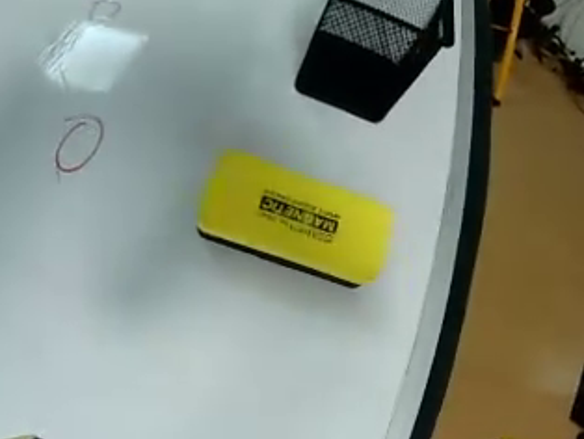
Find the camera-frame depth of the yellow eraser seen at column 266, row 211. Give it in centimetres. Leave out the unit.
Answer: 21.5
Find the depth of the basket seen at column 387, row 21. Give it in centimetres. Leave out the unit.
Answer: 17.6
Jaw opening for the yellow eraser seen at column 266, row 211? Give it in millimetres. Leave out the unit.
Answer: 52
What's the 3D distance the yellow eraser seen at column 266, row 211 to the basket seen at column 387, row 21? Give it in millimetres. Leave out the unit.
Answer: 130
